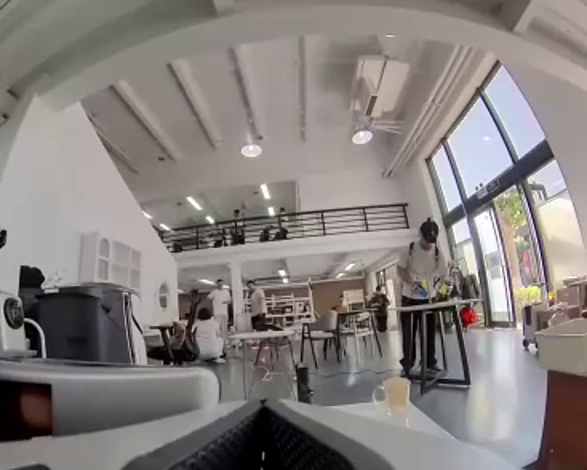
> Depth of the spot at (482,227) from the viewer? [metres]
4.45
> Tell me how far it is between the spot at (96,218) and the spot at (143,183). [metres]
5.32
> depth of the spot at (437,202)
[metres]
5.92
> how far away is the spot at (143,183) from the camera in this shot
[metres]
7.12
> Between the spot at (96,218) and the spot at (200,141), which is at greater depth?
spot at (200,141)
> Find the distance between the spot at (483,286) and the camera. [metres]
4.30
> Camera distance of the spot at (280,371)? [metres]
2.84
> How far off is the spot at (483,286) from the spot at (200,141)? [metres]
8.14
